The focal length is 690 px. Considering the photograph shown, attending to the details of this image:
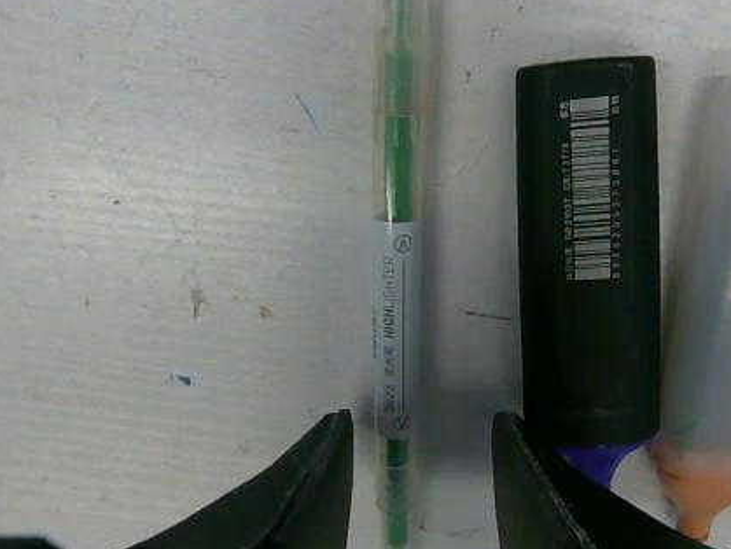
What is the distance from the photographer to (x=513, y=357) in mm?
146

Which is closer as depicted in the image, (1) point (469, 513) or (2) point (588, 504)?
(2) point (588, 504)

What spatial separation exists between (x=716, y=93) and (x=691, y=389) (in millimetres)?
56

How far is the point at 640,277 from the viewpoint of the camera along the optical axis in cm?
12.2

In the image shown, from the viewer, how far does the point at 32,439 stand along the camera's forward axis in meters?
0.17

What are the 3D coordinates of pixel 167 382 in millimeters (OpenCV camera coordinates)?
(-46, 25, 162)

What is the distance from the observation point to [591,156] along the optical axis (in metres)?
0.12

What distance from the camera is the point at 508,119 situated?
0.13 metres

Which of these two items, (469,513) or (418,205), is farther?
(469,513)

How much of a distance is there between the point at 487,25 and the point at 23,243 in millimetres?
107

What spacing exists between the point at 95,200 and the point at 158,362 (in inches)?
1.51

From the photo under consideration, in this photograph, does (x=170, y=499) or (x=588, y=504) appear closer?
(x=588, y=504)

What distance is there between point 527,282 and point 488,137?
0.094 ft

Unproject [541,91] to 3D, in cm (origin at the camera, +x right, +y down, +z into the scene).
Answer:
(3.0, -3.1, 11.7)

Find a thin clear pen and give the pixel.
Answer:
(401,198)

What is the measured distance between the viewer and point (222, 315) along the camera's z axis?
0.504 ft

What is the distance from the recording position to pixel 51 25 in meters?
0.14

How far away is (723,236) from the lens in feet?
0.40
